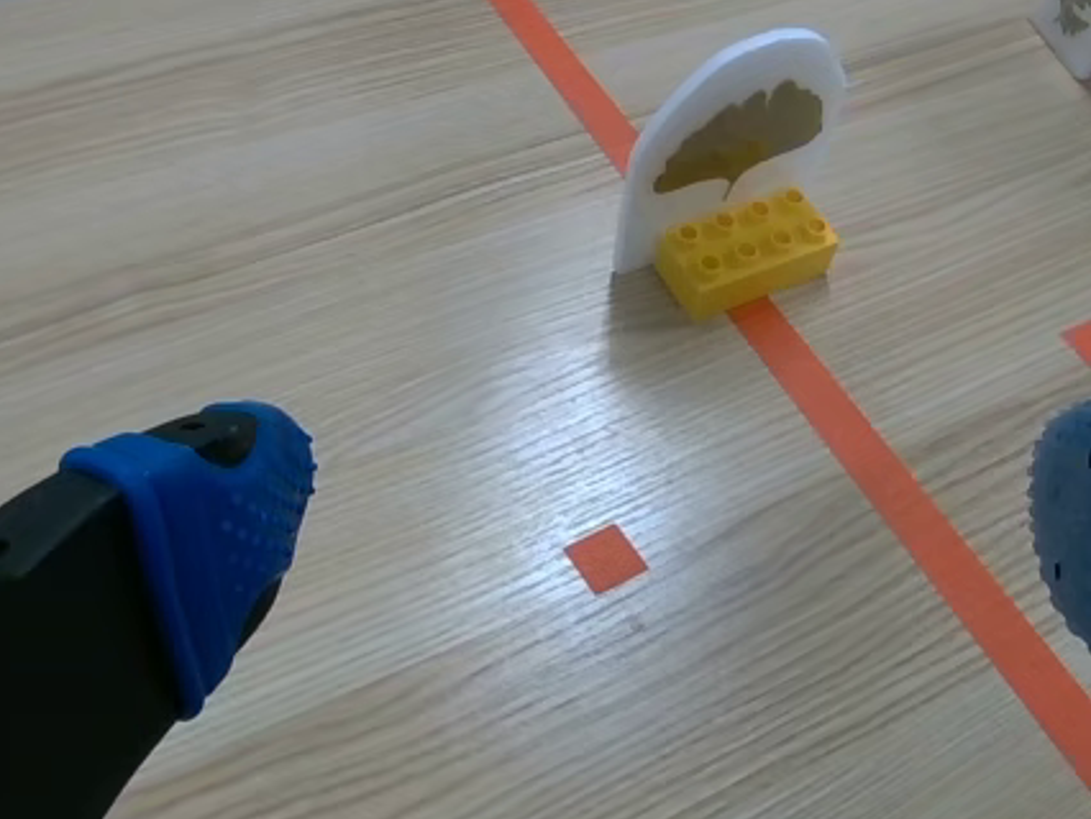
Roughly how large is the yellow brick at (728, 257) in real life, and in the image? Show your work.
Real span ~ 6.7 cm
Opposite edges: (663, 281), (825, 223)
Span in pixels = sqrt((825 - 663)**2 + (281 - 223)**2) = 172 px
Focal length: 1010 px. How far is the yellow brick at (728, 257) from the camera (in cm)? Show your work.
Distance = focal length * real span / span in pixels = 1010 * 6.7 / 172 = 39.3 cm
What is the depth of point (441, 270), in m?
0.393
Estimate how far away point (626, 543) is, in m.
0.331
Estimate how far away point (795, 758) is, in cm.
29.5
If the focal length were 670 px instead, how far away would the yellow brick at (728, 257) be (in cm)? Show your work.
Distance = focal length * real span / span in pixels = 670 * 6.7 / 172 = 26.1 cm
